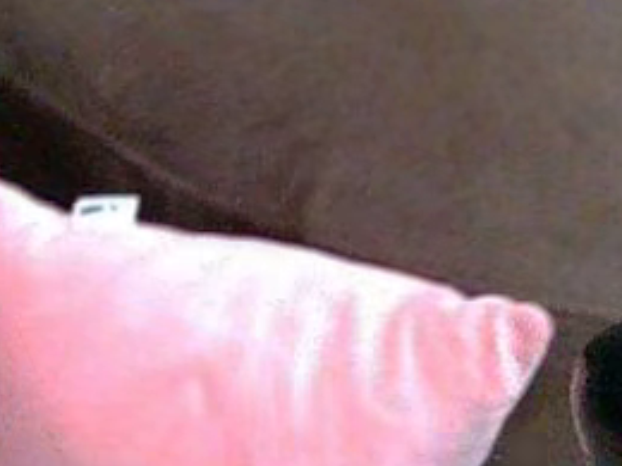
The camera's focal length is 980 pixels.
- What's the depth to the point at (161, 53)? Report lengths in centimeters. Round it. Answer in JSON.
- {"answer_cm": 49}
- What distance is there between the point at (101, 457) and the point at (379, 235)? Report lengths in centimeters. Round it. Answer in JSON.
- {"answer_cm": 17}
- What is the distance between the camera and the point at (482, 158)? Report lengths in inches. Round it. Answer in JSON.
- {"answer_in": 19}
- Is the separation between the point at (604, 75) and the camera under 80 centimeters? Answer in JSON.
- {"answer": true}
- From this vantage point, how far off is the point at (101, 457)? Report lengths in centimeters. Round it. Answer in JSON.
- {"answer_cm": 40}
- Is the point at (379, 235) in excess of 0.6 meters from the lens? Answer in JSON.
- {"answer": false}
